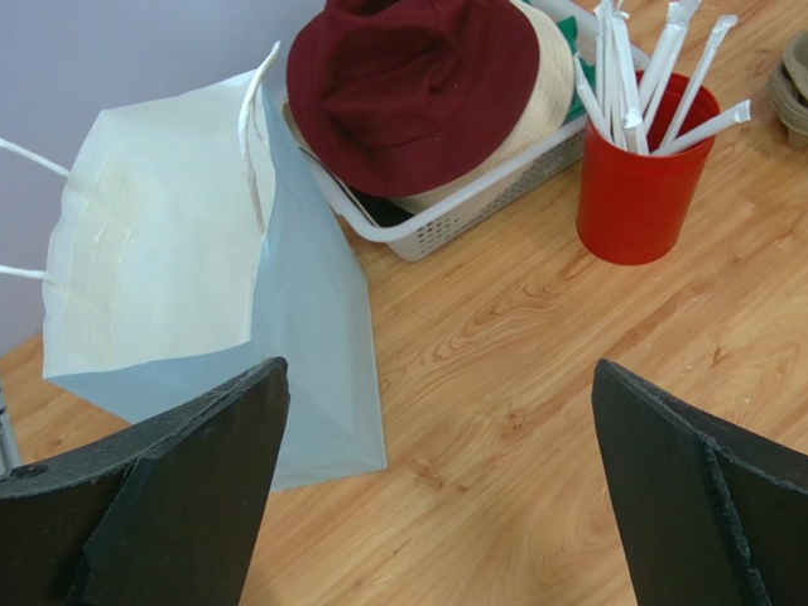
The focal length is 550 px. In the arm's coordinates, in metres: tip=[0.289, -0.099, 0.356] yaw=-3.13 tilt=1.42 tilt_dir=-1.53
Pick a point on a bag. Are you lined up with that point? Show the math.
Bag: at (205, 280)
Where the gripper would land if lowered vertically: (514, 547)
Gap right in the picture ≈ -0.249 m
Gap up in the picture ≈ 0.200 m
Picture right, in the arm's axes = (cos(yaw), sin(yaw)) = (cos(-3.13), sin(-3.13)) = (-1.000, -0.012)
Picture up, in the arm's axes = (-sin(yaw), cos(yaw)) = (0.012, -1.000)
Move = gap right × picture right + gap up × picture up = -0.249 × (-1.000, -0.012) + 0.200 × (0.012, -1.000) = (0.251, -0.197) m
New position = tip + move = (0.289, -0.099) + (0.251, -0.197) = (0.540, -0.296) m
Length of the move = √(0.251² + (-0.197)²) = 0.319 m
Lined up (within 0.02 m)? 0.319 ≥ 0.02, so no
